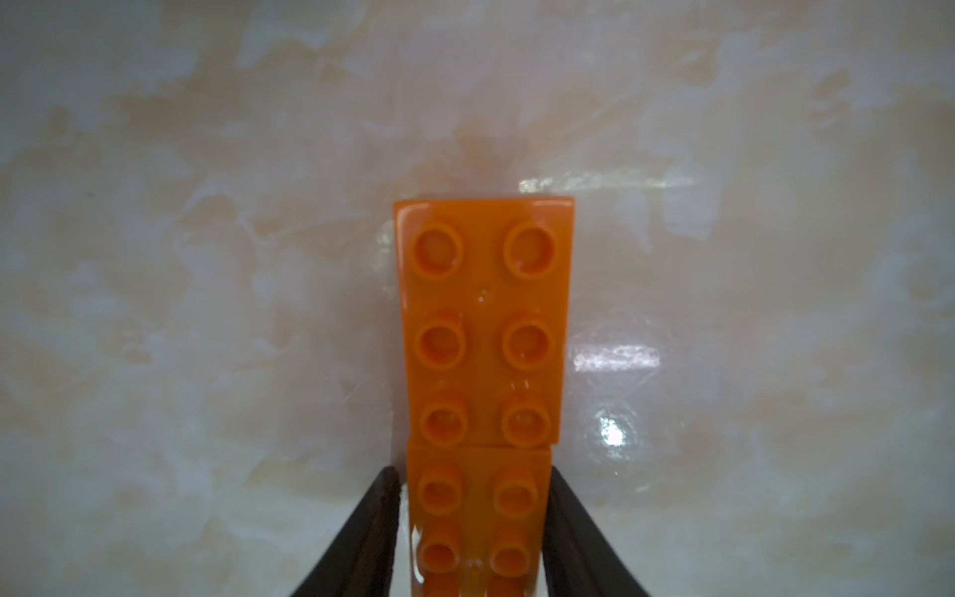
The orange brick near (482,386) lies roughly 1.6 inches from the fingertips.
